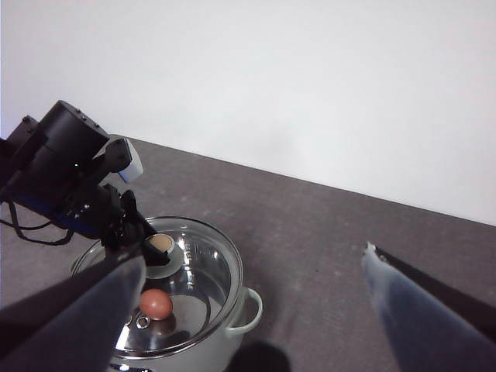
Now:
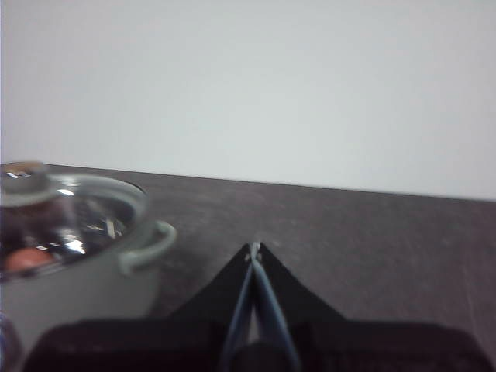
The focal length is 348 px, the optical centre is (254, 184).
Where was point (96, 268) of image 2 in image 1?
[211, 339]
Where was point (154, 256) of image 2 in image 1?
[249, 327]
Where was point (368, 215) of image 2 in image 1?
[426, 247]
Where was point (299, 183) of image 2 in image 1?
[364, 191]
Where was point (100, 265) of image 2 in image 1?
[213, 337]
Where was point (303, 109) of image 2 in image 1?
[379, 130]
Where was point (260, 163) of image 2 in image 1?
[328, 170]
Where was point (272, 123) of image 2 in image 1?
[346, 138]
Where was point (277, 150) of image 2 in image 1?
[347, 161]
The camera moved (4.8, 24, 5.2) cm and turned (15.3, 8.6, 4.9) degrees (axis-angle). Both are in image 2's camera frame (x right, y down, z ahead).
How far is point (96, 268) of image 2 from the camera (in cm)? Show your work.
Match in image 1: (211, 339)
Lens distortion: small
With the camera's turn undone = (211, 339) rotated by (-15.3, -8.6, -4.9) degrees = (164, 483)
Disparity in y = 483 - 268 = 215 px
Pixels from centre = 483 - 184 = 299 px
Depth = (focal length * move down - pixels from centre * move ahead) / disparity = (348 * 24 - 299 * 5.2) / 215 = (8352 - 1554.8) / 215 = 6797.2 / 215 = 31.6 cm
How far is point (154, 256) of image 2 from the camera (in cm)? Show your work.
Match in image 1: (249, 327)
Lens distortion: small
With the camera's turn undone = (249, 327) rotated by (-15.3, -8.6, -4.9) degrees = (210, 457)
Disparity in y = 457 - 256 = 201 px
Pixels from centre = 457 - 184 = 273 px
Depth = (focal length * move down - pixels from centre * move ahead) / disparity = (348 * 24 - 273 * 5.2) / 201 = (8352 - 1419.6) / 201 = 6932.4 / 201 = 34.5 cm
